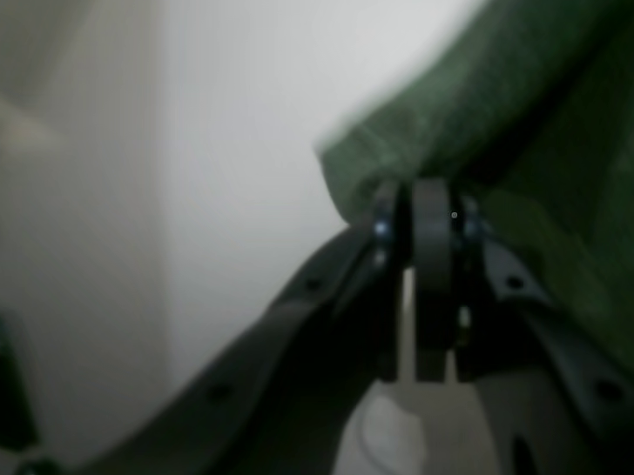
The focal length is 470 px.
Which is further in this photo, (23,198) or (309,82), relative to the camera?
(23,198)

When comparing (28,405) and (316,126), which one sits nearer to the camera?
(316,126)

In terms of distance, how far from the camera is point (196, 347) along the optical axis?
0.34m

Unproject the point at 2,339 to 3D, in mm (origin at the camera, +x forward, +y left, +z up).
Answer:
(467, 260, -87)

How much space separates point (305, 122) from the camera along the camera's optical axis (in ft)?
0.80

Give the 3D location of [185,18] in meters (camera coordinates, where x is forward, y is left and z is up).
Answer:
(0.278, 0.069, 0.120)

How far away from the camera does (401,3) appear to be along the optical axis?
0.20 meters

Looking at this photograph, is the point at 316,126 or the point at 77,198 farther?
the point at 77,198

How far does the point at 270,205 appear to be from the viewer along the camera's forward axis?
0.27m

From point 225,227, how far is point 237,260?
2.1 cm

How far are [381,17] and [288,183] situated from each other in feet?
0.32

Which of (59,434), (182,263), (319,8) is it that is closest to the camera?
(319,8)

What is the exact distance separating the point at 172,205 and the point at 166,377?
12.8 centimetres

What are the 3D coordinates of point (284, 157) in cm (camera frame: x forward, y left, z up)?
(25.9, 1.5, 4.2)

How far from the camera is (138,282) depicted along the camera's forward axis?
354mm

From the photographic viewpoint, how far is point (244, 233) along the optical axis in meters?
0.29

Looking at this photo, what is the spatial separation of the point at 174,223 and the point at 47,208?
0.371 feet

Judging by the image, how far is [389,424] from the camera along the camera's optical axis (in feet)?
0.85

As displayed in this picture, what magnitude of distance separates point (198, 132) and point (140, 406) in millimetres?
217

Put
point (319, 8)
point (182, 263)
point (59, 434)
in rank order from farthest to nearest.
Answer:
1. point (59, 434)
2. point (182, 263)
3. point (319, 8)

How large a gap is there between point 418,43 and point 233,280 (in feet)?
0.59

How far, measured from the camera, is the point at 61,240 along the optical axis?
37.8 centimetres

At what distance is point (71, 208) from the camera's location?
36.3 cm
